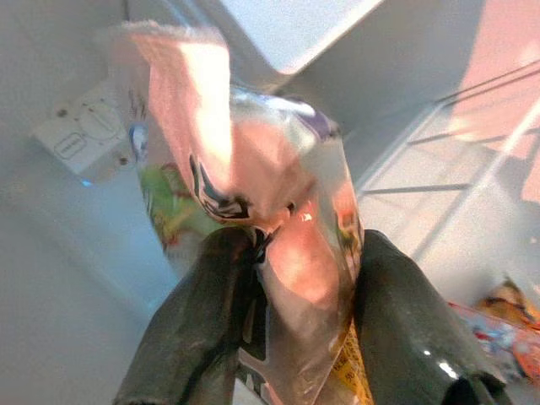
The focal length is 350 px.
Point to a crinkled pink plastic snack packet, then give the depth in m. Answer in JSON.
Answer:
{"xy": [254, 194], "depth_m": 0.070}

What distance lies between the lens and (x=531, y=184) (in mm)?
310

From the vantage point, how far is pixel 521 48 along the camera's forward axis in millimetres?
237

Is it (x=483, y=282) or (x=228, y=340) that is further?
(x=483, y=282)

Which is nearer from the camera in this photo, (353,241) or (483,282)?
(353,241)

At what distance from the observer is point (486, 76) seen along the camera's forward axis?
0.881ft

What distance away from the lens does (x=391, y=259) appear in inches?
2.78

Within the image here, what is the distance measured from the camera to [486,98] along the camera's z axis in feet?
0.918

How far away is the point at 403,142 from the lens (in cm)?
31.6

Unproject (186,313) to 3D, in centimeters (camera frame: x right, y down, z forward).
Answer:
(-1.6, 2.0, 6.3)

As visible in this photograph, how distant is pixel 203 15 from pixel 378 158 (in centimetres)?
22.7

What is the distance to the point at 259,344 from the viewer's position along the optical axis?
0.261ft

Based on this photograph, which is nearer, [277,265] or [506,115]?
[277,265]

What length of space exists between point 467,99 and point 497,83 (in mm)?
28

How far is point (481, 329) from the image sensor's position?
0.277 m

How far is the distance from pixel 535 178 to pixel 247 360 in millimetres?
337

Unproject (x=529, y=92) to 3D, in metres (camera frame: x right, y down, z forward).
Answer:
(0.191, -0.084, 0.248)

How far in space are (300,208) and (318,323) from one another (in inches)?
1.02
